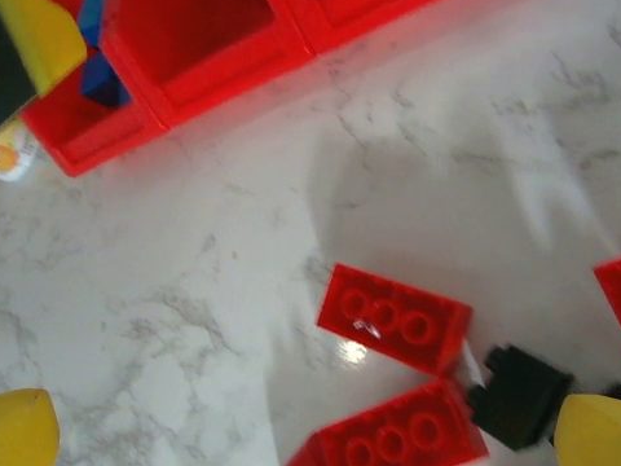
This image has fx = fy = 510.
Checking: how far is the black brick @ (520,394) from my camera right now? 0.176 m.
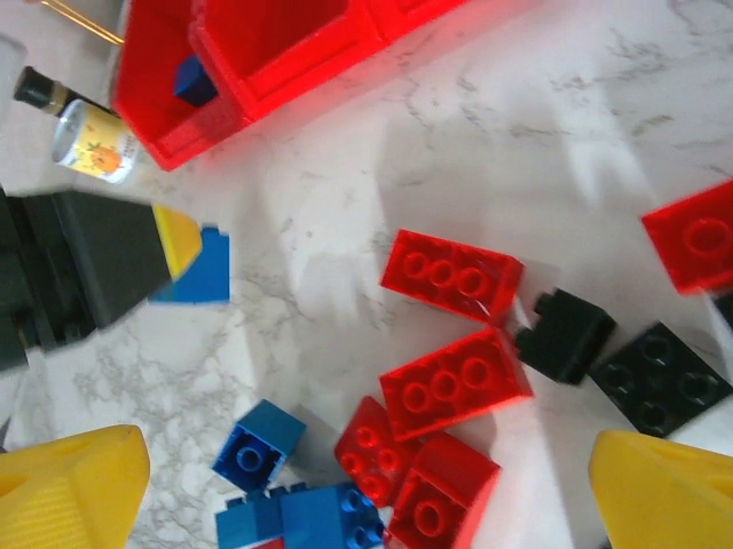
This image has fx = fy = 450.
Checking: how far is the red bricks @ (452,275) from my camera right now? 0.212 m.
